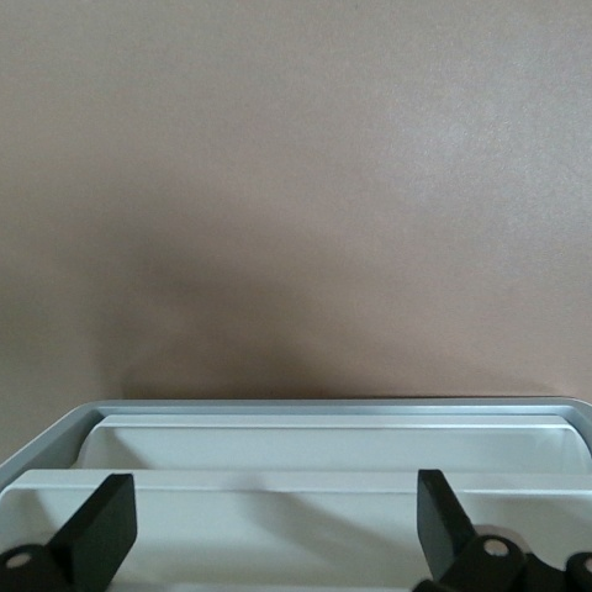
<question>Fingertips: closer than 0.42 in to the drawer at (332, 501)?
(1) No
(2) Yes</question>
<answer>(1)</answer>
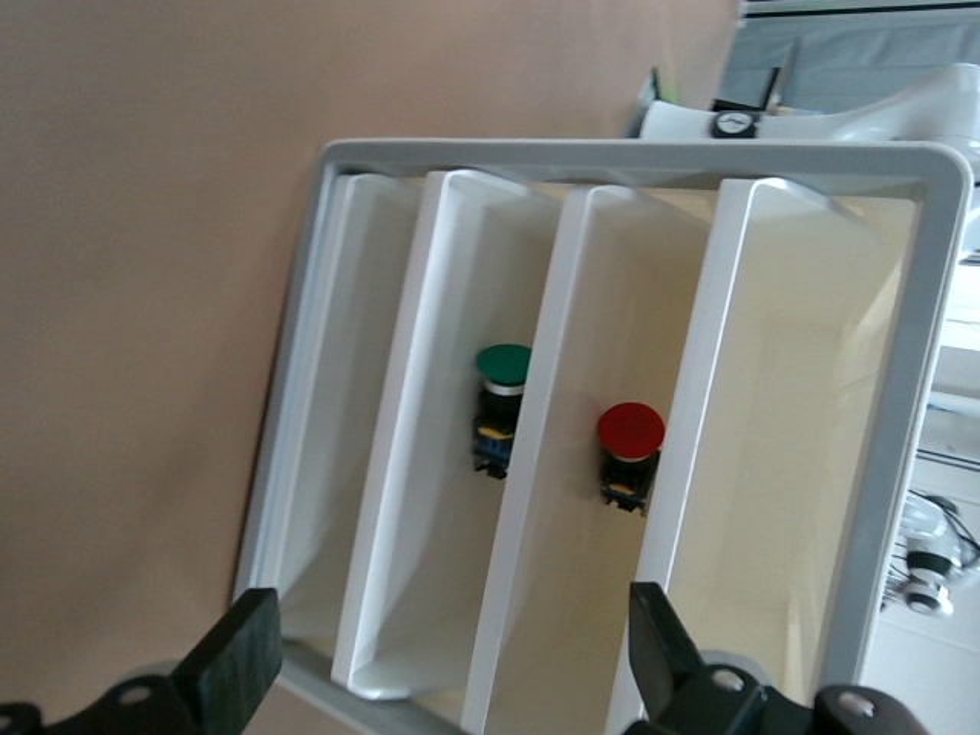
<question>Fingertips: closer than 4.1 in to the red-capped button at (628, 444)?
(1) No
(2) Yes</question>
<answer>(1)</answer>
